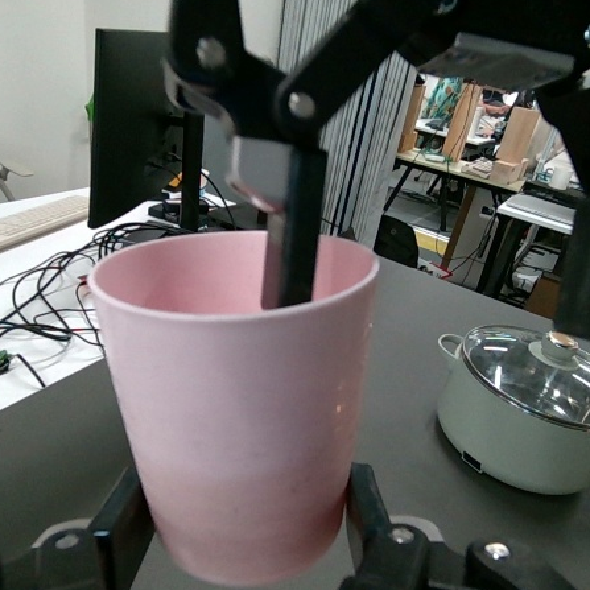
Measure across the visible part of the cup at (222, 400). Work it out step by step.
True size ≈ 9.4 cm
Opposite edges: (206, 579), (238, 231)
Size in pixels = √((238 - 206)² + (579 - 231)²) = 349 px
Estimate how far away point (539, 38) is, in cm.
13.4
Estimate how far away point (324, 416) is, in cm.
10.6
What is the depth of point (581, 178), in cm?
17.2
